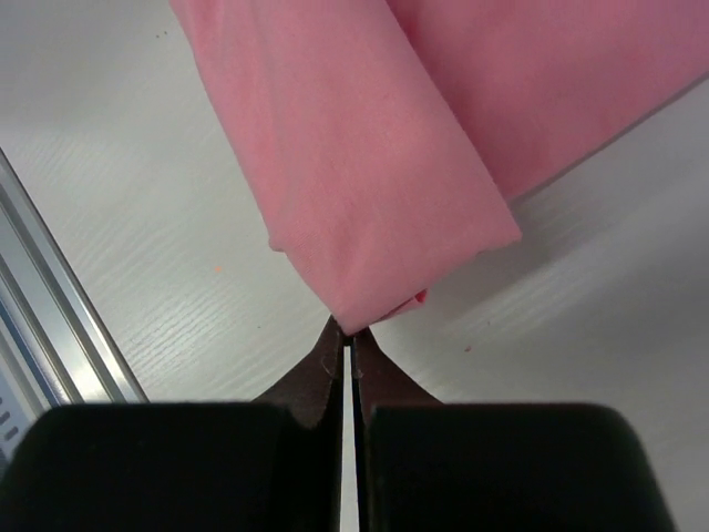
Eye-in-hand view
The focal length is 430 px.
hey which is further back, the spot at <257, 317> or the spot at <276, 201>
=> the spot at <257, 317>
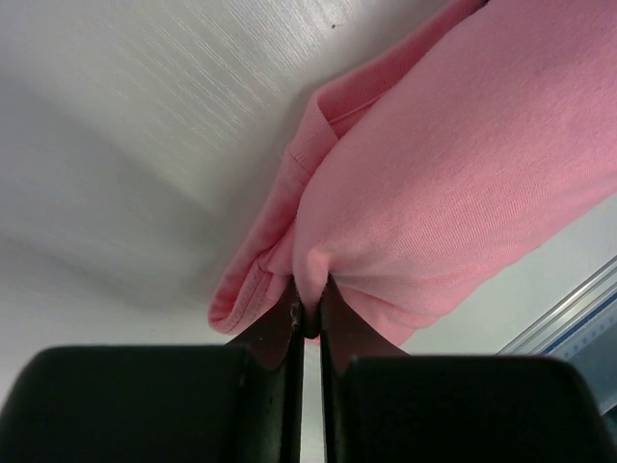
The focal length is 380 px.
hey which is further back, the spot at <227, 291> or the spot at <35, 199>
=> the spot at <227, 291>
